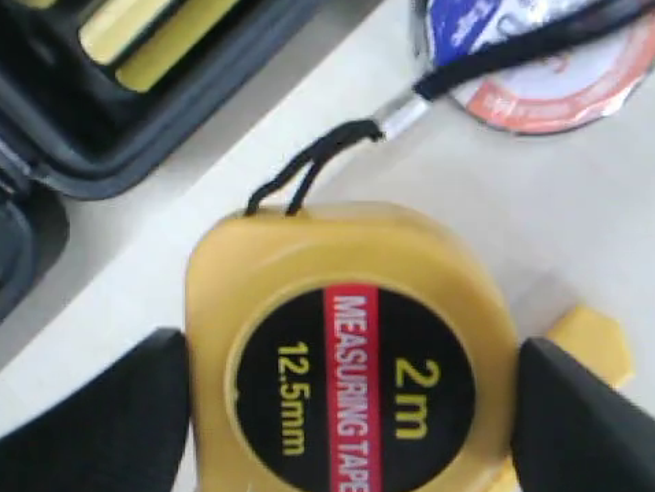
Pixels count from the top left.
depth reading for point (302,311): 0.112 m
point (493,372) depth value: 0.114 m
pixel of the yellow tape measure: (350,372)
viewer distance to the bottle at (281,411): Not in this picture
